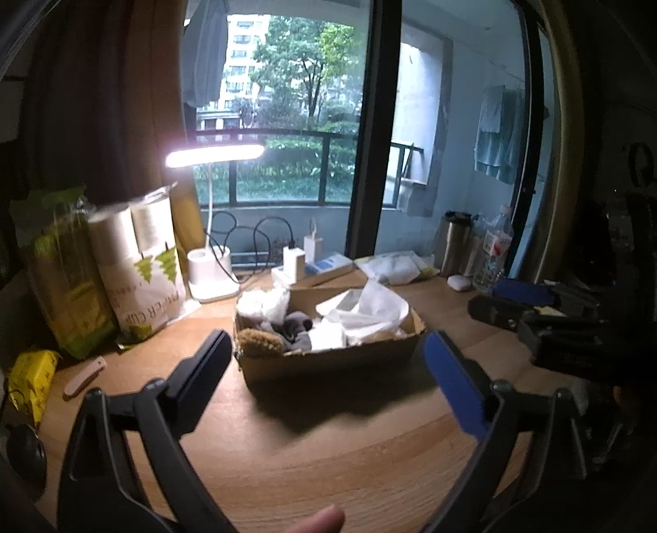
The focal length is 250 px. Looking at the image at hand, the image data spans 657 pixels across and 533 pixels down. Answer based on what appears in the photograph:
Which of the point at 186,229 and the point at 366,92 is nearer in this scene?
the point at 186,229

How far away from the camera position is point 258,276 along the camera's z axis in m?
0.550

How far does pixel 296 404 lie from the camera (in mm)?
282

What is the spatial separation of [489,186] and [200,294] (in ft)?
6.981

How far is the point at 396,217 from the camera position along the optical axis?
2213 millimetres

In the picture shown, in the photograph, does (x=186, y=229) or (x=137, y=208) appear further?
(x=186, y=229)

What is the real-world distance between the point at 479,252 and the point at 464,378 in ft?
1.995

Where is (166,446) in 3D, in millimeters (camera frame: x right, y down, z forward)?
(-42, 48, 43)

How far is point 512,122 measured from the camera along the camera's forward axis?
48.04 inches

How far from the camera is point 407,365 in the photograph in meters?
0.354

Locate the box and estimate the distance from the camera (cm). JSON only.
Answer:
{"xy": [329, 357], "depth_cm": 29.4}

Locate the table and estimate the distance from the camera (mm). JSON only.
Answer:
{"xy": [329, 459], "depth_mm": 215}

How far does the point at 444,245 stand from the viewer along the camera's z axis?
60.1 centimetres

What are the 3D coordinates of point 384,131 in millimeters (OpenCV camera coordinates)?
(154, -353, 591)

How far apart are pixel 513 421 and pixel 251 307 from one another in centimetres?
33.3

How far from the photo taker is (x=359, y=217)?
691 mm

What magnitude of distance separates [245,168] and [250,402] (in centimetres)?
53.4

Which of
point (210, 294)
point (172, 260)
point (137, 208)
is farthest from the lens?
point (210, 294)

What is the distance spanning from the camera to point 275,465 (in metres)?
0.201
